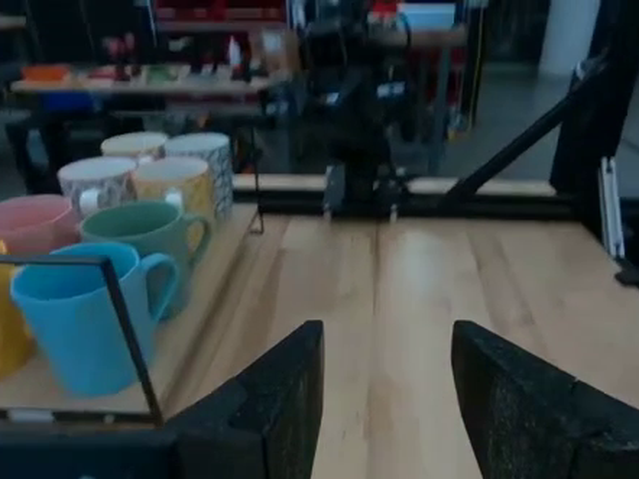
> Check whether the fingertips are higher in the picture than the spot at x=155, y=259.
no
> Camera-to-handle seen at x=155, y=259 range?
392 millimetres
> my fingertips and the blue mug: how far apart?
296 millimetres
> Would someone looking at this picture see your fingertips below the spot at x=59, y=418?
no
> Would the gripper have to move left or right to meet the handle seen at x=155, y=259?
left
